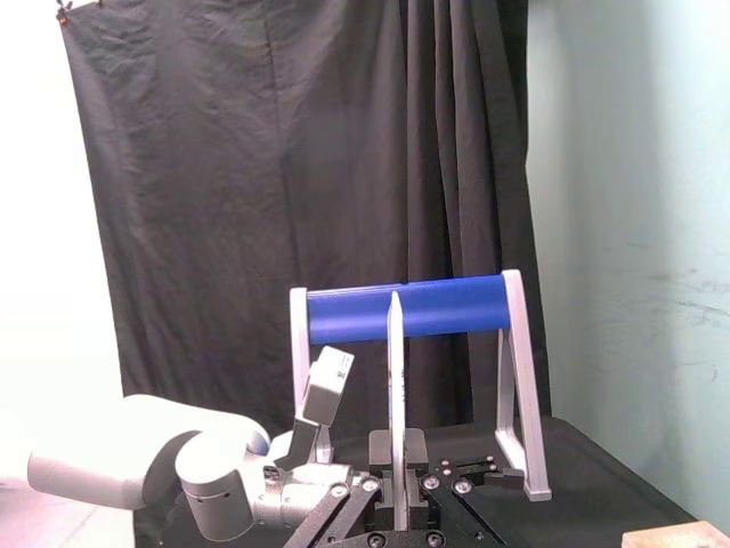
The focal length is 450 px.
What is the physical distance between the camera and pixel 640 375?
966 millimetres

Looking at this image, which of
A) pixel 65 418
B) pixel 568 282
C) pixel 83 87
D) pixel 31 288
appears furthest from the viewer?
pixel 31 288

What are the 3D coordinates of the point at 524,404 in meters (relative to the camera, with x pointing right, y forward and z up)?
(0.193, 0.558, -0.154)

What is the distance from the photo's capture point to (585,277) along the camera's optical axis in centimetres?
113.2

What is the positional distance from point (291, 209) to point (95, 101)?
0.783 meters

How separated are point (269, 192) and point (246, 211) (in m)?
0.094

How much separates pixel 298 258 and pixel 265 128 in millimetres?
389

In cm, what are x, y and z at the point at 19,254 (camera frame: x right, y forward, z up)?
(-123.3, 157.0, 9.6)

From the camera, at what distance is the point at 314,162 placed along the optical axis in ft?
4.166

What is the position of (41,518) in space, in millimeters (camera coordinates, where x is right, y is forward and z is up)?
(-1195, 1625, -867)

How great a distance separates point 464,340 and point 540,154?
594 mm

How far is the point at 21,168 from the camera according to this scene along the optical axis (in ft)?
5.035

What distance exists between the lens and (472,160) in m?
0.911

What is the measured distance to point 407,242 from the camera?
3.858 ft

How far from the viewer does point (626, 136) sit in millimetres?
918

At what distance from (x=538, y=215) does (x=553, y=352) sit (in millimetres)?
414

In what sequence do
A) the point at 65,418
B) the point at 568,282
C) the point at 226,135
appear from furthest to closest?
the point at 226,135 > the point at 568,282 > the point at 65,418

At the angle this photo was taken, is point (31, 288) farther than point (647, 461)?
Yes

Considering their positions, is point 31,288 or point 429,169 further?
point 31,288

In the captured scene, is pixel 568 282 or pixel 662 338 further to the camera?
pixel 568 282

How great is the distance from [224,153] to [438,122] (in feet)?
2.229

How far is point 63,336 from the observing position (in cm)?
156.3

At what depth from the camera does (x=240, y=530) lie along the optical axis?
38.8cm
